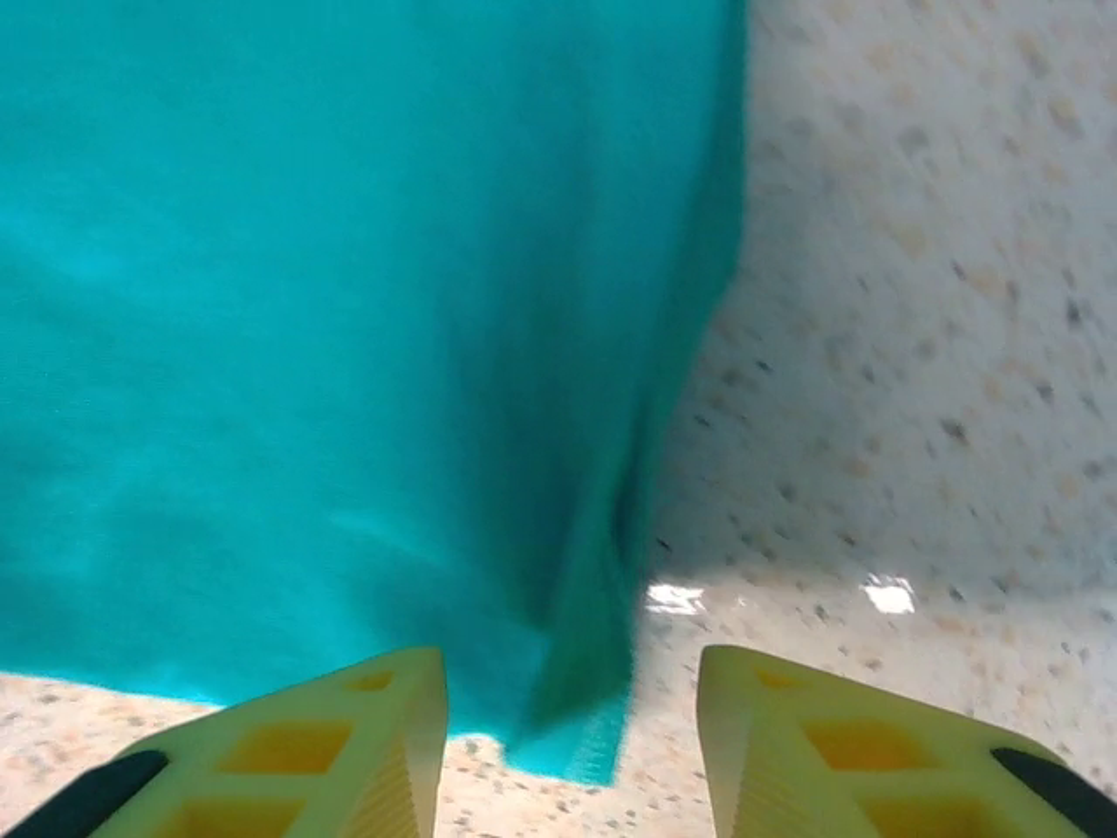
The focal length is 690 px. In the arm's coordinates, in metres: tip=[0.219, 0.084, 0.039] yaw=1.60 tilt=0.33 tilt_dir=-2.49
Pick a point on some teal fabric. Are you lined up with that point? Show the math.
Teal fabric: at (367, 274)
Where the gripper would land: (600, 599)
Error right in the image ≈ -0.039 m
Error up in the image ≈ 0.055 m
Image right, in the arm's axes = (cos(yaw), sin(yaw)) = (cos(1.60), sin(1.60)) = (-0.029, 1.000)
Image up, in the arm's axes = (-sin(yaw), cos(yaw)) = (-1.000, -0.029)
Move = error right * image right + error up * image up = -0.039 * (-0.029, 1.000) + 0.055 * (-1.000, -0.029) = (-0.054, -0.041) m
Goal = tip + move = (0.219, 0.084) + (-0.054, -0.041) = (0.165, 0.043) m
Distance to move = sqrt((-0.054)^2 + (-0.041)^2) = 0.068 m
Lined up (within 0.02 m)? 0.068 >= 0.02, so no
